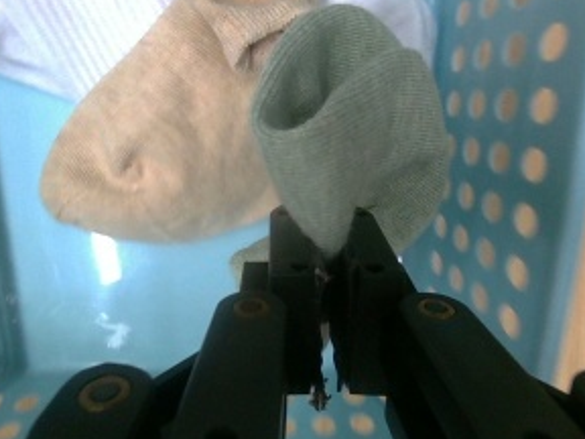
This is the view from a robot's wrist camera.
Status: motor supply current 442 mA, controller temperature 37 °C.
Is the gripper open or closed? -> Closed on an item
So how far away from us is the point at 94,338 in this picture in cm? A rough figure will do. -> 19 cm from the camera.
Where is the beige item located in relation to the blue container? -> The beige item is inside the blue container.
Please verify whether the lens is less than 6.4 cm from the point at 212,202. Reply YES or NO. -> NO
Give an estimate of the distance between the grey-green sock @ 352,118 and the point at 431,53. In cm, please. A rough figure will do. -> They're about 10 cm apart.
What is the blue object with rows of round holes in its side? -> A plastic basket
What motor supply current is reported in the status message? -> The reported motor supply current is 442 mA.
